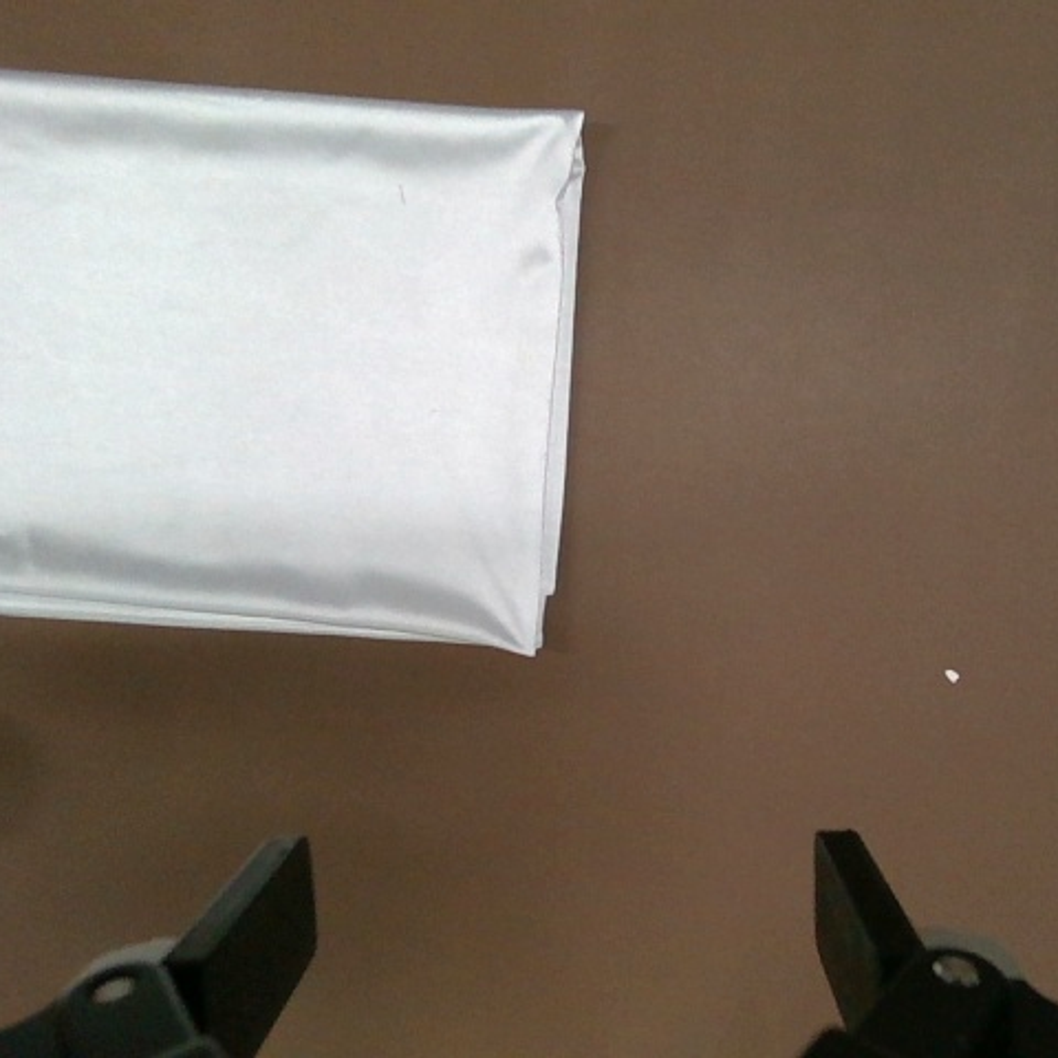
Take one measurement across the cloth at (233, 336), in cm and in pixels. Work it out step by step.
Physical span ≈ 35.0 cm
Edges: (212, 625), (251, 91)
Span in pixels = √((251 - 212)² + (625 - 91)²) = 535 px
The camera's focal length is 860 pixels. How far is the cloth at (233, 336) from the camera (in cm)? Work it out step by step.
Distance = focal length × physical span / span in pixels = 860 × 35.0 / 535 = 56.3 cm
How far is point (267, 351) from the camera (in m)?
0.56
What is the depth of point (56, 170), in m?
0.55
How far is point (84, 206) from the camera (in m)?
0.55
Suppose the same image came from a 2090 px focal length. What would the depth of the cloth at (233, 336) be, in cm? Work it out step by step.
Distance = focal length × physical span / span in pixels = 2090 × 35.0 / 535 = 136.7 cm
